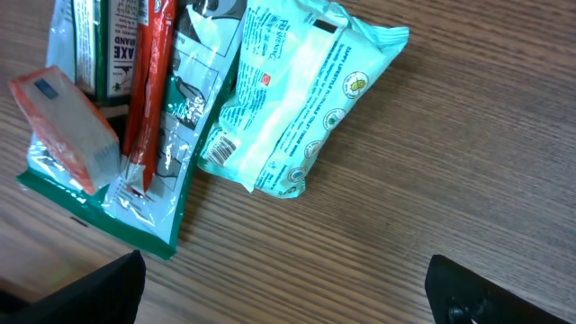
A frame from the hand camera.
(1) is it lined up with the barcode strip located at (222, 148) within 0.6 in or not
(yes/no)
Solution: no
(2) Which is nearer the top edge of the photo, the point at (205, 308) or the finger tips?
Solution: the finger tips
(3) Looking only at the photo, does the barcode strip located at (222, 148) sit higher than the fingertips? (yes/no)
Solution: yes
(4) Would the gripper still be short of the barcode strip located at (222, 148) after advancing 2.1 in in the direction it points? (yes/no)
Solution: yes
